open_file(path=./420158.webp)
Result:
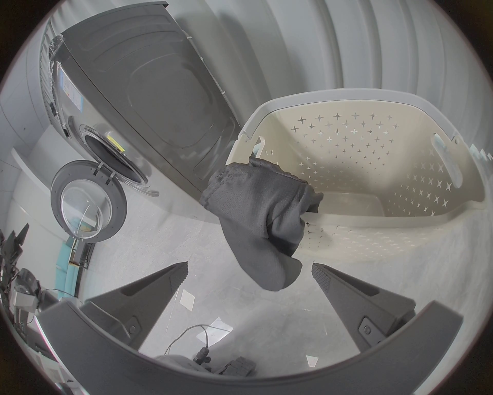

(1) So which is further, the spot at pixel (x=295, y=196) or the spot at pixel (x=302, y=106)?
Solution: The spot at pixel (x=302, y=106)
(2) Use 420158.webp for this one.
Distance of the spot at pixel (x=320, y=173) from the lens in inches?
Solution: 15.4 inches
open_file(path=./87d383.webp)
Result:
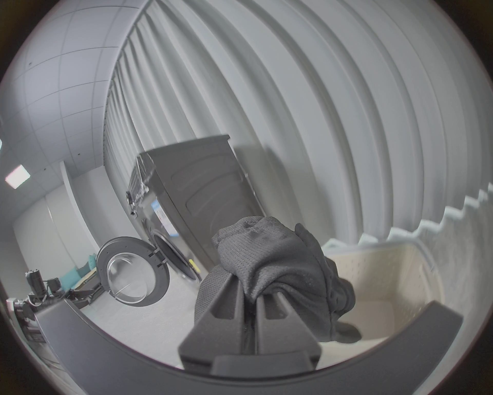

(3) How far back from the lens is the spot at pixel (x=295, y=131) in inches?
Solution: 23.8 inches
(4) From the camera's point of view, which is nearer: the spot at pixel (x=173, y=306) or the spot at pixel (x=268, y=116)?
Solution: The spot at pixel (x=268, y=116)
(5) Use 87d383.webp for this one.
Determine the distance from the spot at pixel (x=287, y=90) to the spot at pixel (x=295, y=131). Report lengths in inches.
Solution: 8.1 inches
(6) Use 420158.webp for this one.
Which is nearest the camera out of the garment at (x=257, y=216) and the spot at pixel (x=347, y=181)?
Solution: The garment at (x=257, y=216)
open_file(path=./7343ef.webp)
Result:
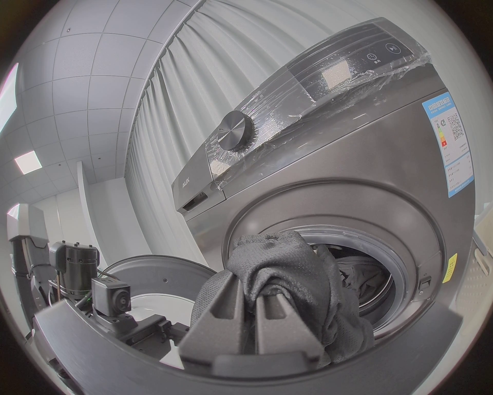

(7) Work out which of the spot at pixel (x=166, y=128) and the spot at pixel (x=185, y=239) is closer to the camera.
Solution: The spot at pixel (x=166, y=128)
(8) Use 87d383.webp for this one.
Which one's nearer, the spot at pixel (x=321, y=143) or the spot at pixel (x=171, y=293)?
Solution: The spot at pixel (x=321, y=143)
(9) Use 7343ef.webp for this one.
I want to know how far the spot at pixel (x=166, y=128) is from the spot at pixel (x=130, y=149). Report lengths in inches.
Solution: 88.7 inches
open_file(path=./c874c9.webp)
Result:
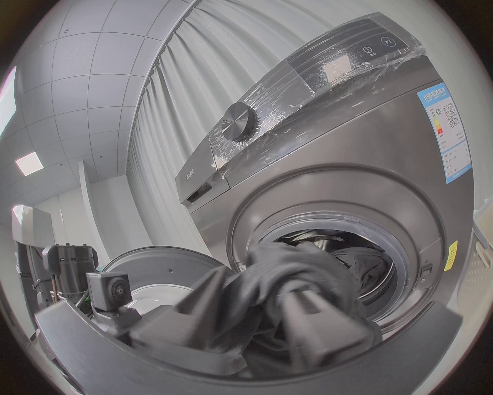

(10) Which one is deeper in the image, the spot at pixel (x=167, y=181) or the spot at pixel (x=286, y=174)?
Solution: The spot at pixel (x=167, y=181)
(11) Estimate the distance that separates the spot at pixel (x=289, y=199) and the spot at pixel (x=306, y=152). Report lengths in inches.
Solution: 2.9 inches
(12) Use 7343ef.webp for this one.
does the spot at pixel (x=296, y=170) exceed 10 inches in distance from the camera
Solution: No
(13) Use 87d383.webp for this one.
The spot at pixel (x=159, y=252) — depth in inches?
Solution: 25.5 inches
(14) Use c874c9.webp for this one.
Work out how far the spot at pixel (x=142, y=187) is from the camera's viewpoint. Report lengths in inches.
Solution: 88.5 inches
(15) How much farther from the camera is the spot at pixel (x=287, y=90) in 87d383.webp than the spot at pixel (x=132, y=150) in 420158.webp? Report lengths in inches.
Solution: 11.3 inches
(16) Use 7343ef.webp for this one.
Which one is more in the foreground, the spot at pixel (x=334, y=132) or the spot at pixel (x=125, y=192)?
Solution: The spot at pixel (x=334, y=132)
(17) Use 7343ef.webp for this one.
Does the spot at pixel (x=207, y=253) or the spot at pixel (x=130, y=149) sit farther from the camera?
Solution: The spot at pixel (x=130, y=149)
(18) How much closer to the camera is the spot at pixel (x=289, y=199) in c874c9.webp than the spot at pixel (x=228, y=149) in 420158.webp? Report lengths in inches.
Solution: 11.5 inches
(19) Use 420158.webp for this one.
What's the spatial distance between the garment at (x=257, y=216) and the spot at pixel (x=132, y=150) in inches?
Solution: 12.1 inches
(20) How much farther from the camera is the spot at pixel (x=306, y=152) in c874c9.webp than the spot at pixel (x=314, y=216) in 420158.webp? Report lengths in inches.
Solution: 0.8 inches
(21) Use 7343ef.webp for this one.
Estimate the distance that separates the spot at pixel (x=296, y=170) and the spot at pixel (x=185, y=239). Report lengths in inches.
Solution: 63.6 inches
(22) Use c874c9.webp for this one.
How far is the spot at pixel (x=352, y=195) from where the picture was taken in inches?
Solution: 5.6 inches
